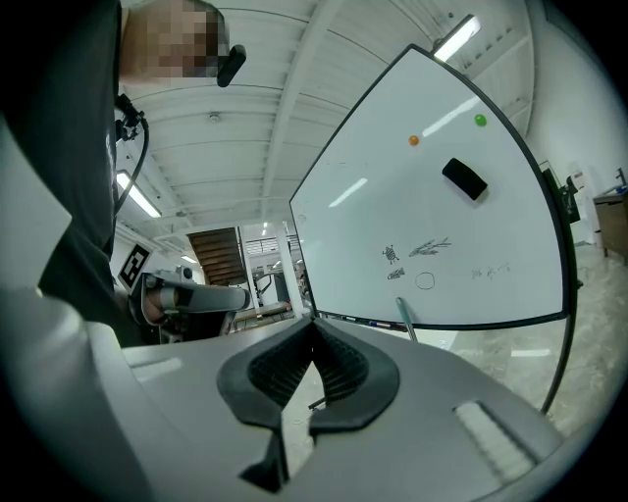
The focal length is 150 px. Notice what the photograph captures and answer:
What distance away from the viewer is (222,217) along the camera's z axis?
9.828 feet

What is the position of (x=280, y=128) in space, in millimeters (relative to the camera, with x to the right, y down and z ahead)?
(-394, -1289, 1412)

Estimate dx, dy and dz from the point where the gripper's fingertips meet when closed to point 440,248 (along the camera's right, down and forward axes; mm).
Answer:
(356, -36, 232)

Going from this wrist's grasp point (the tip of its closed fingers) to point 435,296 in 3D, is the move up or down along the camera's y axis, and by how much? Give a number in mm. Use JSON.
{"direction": "down", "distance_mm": 109}

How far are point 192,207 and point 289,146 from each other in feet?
7.249

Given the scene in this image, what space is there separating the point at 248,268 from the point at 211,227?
126.1 centimetres

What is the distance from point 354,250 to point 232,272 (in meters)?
4.705

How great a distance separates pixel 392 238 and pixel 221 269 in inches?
190.33

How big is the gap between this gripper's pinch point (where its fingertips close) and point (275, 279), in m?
3.662

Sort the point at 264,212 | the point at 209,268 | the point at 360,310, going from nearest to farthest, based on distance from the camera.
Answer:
the point at 360,310, the point at 264,212, the point at 209,268

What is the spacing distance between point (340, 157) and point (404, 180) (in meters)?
0.339

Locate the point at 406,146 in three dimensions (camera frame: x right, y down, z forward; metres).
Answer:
(0.286, -0.299, 0.368)

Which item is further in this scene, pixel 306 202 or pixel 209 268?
pixel 209 268

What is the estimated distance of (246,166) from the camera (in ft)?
6.456

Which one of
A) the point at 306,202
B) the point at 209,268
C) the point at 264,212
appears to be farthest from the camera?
the point at 209,268

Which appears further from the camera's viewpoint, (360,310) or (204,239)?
(204,239)

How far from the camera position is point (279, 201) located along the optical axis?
3249mm

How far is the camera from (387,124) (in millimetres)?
400

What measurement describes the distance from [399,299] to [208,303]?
541 millimetres

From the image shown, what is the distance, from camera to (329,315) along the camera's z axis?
0.882 meters

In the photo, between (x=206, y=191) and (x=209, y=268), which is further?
(x=209, y=268)

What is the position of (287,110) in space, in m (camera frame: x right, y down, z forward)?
(-0.288, -1.368, 1.211)

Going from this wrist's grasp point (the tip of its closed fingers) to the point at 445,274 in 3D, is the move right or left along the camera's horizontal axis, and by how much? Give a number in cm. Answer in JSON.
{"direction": "right", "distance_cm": 37.2}

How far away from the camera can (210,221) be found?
9.566ft

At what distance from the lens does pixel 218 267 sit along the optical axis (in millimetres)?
3977

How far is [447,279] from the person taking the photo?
12.66 inches

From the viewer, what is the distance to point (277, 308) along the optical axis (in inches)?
75.83
